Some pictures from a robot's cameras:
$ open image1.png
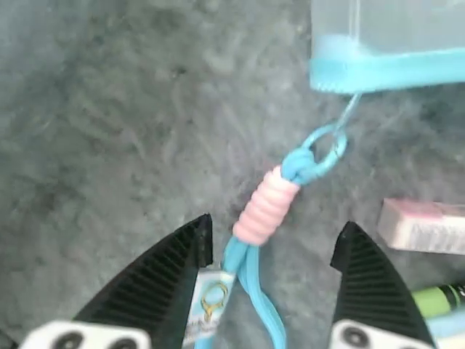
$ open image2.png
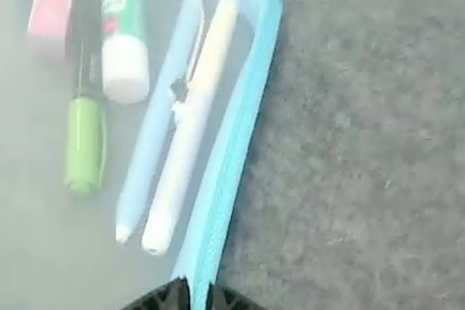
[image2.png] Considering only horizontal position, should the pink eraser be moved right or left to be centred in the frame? Right
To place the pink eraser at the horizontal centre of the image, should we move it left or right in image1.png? Left
